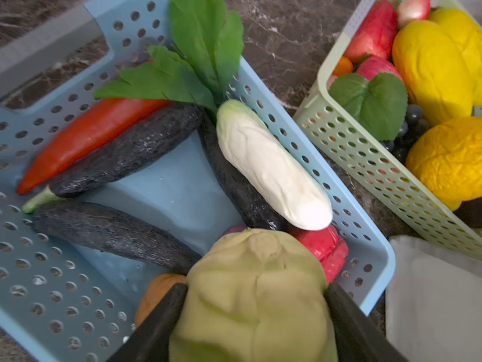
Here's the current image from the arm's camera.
- left or right of the jaws: the blue basket at column 13, row 250
Answer in JSON.
- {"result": "left"}
- if the hand moves 30 millimeters straight ahead, does it still fall short of the blue basket at column 13, row 250
Answer in JSON.
- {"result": true}
